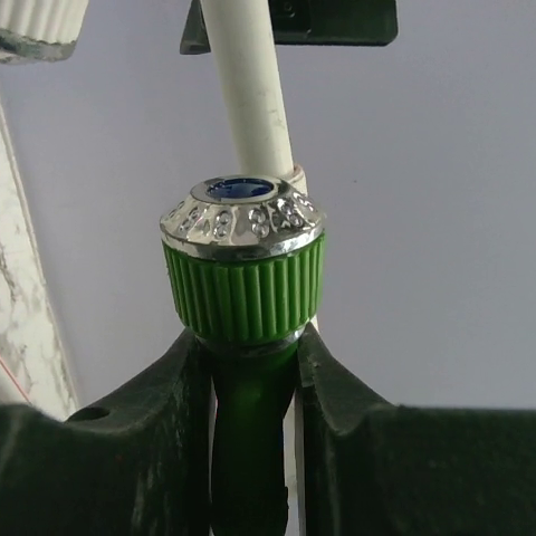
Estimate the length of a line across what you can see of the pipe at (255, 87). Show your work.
True size ~ 2.4 cm
Edge pixels: (222, 93), (280, 84)
Apparent size = sqrt((280 - 222)**2 + (93 - 84)**2) = 59 px
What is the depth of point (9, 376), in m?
0.55
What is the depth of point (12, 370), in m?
0.56
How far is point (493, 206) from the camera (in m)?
0.63
